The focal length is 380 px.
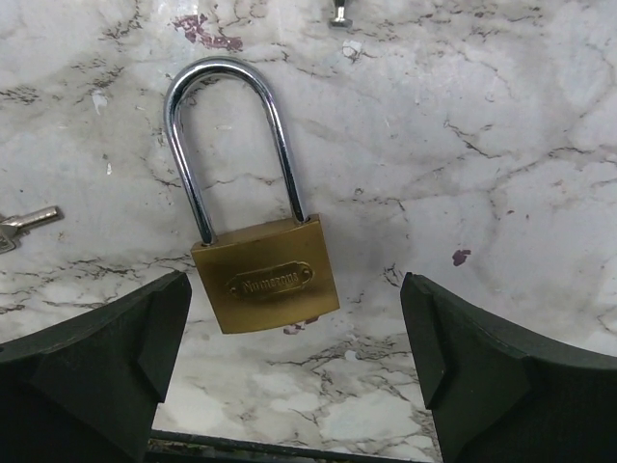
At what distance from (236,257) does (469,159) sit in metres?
0.11

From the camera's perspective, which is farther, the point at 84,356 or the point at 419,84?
the point at 419,84

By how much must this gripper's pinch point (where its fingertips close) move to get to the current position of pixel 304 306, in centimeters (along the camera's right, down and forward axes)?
(0.3, 1.3, 2.5)

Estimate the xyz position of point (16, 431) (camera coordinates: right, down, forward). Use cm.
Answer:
(-5.1, 3.4, 6.5)

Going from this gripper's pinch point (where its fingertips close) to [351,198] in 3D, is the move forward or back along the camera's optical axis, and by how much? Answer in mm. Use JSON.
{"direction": "forward", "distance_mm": 19}

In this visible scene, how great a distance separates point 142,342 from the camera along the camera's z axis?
10.9 centimetres

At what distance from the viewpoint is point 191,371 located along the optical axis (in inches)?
7.90

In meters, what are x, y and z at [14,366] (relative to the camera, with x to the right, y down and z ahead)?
(-0.050, 0.022, 0.063)

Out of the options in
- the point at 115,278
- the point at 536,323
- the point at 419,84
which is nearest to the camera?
the point at 419,84

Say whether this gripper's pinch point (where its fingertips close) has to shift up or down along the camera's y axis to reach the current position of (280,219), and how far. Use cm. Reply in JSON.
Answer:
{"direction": "up", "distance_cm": 2.6}

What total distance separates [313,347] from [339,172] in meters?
0.09

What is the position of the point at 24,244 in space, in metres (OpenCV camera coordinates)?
(-0.130, 0.004, 0.169)

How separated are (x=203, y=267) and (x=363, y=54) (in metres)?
0.11

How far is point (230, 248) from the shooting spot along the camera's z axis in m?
0.16

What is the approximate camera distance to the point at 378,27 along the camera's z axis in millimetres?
142

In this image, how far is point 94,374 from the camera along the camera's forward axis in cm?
8.6

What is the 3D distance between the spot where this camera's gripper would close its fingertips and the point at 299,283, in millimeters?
19

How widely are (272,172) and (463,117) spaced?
0.08 metres

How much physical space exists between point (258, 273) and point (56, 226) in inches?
3.67

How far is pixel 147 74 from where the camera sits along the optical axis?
14.5cm

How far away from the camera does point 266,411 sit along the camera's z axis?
0.21 m

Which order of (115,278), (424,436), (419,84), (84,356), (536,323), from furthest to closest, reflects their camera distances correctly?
(424,436)
(536,323)
(115,278)
(419,84)
(84,356)

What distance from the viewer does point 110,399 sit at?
92mm

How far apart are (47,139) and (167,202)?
5.2 cm

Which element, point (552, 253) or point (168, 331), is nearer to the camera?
point (168, 331)

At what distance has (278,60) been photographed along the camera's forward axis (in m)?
0.14

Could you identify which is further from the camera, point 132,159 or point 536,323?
point 536,323
